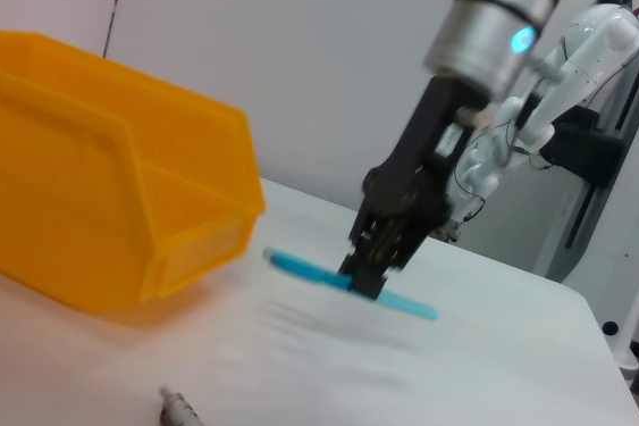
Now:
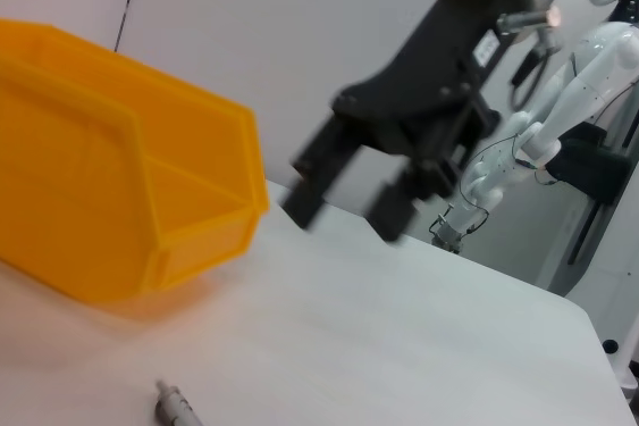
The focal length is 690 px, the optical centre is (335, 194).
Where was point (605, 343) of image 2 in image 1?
[605, 326]
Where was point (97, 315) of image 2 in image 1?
[97, 324]
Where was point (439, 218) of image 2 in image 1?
hidden
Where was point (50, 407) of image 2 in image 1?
[55, 419]
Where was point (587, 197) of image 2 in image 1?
[582, 180]
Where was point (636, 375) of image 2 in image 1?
[637, 355]
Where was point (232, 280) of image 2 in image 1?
[231, 281]
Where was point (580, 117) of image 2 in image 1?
[572, 101]
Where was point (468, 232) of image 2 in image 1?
[465, 219]
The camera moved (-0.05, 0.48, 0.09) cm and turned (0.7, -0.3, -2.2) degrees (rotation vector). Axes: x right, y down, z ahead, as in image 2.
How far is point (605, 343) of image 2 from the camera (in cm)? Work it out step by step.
In image 1: (605, 326)
Lens distortion: small
Without the rotation = (605, 326) rotated by (-0.7, 0.3, 2.2) degrees = (604, 345)
Disparity in y = 345 - 343 = 2 px, too small to triangulate
Depth by eye ≈ 194.2 cm
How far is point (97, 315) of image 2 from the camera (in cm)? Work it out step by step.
In image 1: (97, 324)
Lens distortion: small
Without the rotation = (97, 324) rotated by (-0.7, 0.3, 2.2) degrees = (96, 323)
Disparity in y = 323 - 315 = 8 px, too small to triangulate
Depth by eye ≈ 39.2 cm
